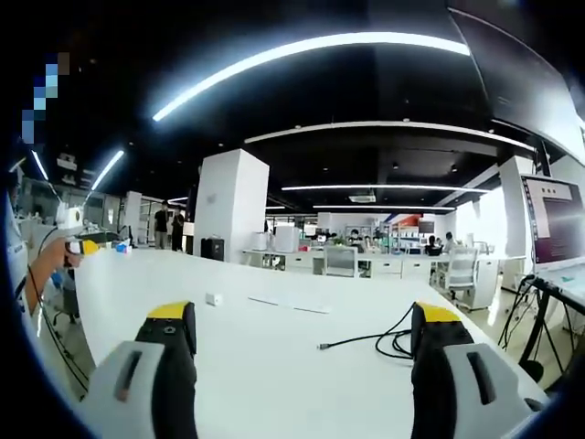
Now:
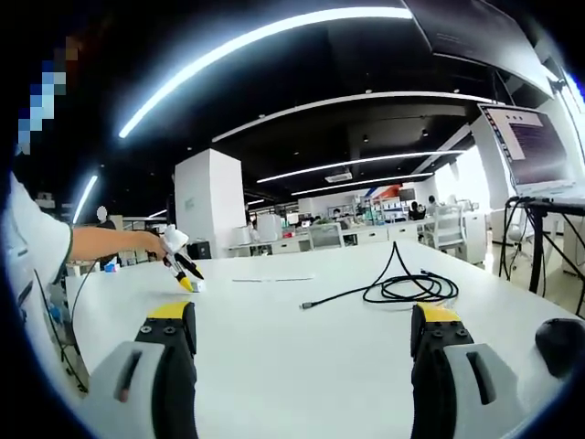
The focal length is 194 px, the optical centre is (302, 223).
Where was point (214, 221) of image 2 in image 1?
[233, 221]
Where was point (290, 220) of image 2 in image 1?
[306, 232]
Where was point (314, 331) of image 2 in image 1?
[329, 375]
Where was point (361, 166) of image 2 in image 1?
[386, 192]
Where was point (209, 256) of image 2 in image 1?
[222, 256]
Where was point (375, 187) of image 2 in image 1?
[396, 213]
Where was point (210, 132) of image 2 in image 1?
[244, 133]
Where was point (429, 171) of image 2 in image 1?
[451, 206]
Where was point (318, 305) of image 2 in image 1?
[333, 347]
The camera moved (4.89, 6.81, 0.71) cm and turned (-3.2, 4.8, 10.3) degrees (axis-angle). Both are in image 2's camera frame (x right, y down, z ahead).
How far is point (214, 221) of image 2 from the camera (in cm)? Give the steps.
Match in image 1: (233, 221)
Lens distortion: too large to triangulate
Estimated depth: about 304.7 cm
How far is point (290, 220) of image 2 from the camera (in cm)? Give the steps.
Match in image 1: (306, 232)
Lens distortion: small
With the camera's turn undone = (306, 232) rotated by (3.2, -4.8, -10.3) degrees = (290, 222)
Shift in y = 222 - 220 = 2 px, too small to triangulate
Estimated depth: about 555.5 cm
